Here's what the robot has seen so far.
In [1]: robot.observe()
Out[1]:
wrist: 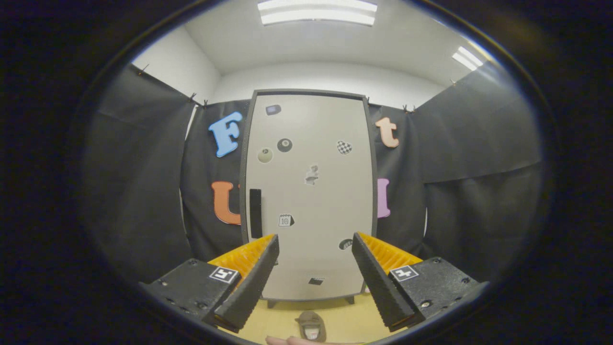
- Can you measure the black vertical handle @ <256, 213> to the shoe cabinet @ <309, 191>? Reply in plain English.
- About 15.3 cm.
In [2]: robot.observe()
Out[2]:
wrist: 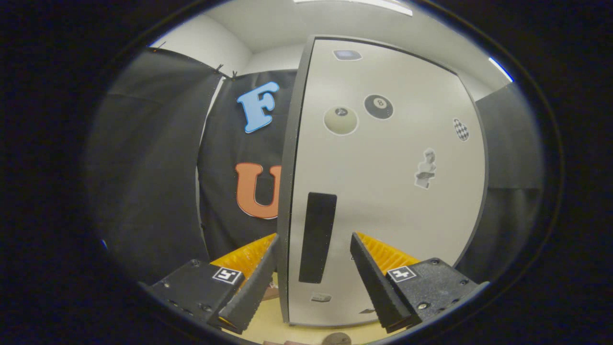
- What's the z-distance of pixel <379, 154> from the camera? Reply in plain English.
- Around 18.5 cm.
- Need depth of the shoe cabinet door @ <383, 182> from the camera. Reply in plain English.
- Depth: 18.5 cm.
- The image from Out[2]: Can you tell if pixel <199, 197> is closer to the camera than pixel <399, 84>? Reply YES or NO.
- NO
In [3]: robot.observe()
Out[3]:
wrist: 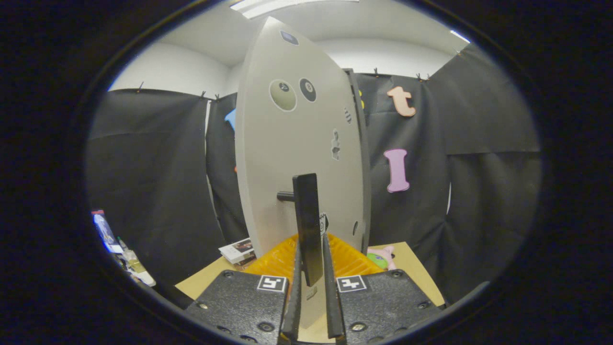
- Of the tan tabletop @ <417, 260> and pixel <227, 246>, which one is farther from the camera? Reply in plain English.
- I'd go with pixel <227, 246>.
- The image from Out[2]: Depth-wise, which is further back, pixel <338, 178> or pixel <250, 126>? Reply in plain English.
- Looks like pixel <250, 126>.
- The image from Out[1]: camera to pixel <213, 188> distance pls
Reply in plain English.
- About 98.9 cm.
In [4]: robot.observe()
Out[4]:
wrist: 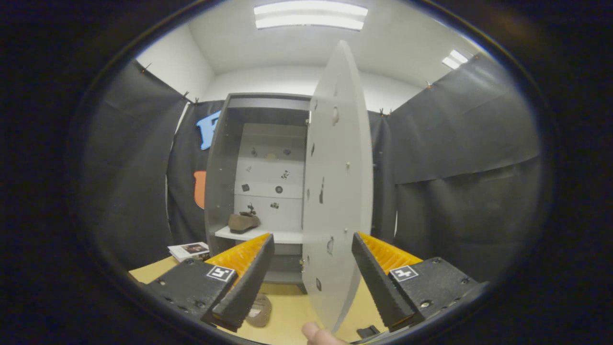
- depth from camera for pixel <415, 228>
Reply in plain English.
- Maybe 87.3 cm.
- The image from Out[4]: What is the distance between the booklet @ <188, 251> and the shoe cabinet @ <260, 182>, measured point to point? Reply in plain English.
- I'd say 61.8 cm.
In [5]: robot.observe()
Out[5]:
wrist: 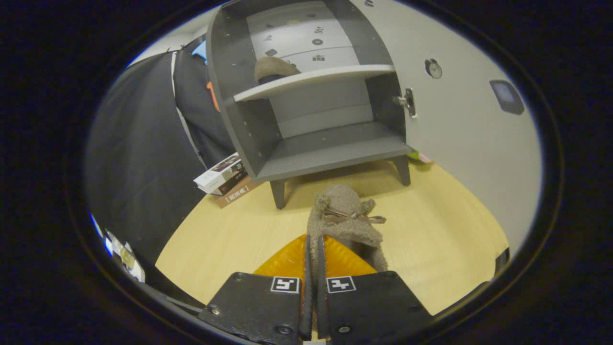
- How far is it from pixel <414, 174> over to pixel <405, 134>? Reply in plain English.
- 16.0 cm or so.
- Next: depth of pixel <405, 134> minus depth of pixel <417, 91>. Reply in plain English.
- About 13.4 cm.
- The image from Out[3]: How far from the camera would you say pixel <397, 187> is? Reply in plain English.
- Its depth is about 90.2 cm.
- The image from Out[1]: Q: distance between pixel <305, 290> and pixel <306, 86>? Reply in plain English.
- Roughly 169.8 cm.
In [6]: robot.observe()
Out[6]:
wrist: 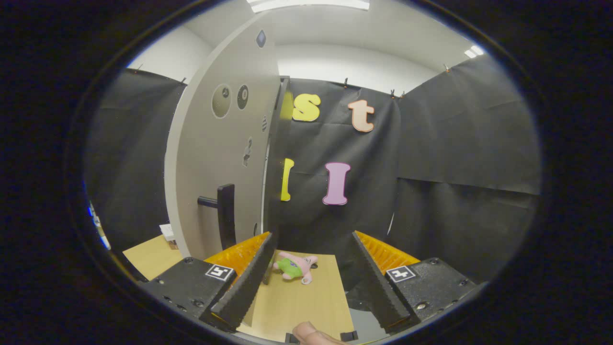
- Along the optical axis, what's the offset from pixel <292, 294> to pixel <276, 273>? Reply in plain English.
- Around 13.9 cm, I think.
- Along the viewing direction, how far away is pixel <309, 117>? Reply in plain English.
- Maybe 96.9 cm.
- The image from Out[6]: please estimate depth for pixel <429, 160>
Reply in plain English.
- Somewhere near 68.5 cm.
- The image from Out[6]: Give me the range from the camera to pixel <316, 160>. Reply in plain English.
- Depth: 98.0 cm.
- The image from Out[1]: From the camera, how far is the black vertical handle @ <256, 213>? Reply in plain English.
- Approximately 37.6 cm.
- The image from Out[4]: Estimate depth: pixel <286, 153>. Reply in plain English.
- Somewhere near 80.7 cm.
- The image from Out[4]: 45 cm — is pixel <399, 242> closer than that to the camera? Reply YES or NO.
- NO
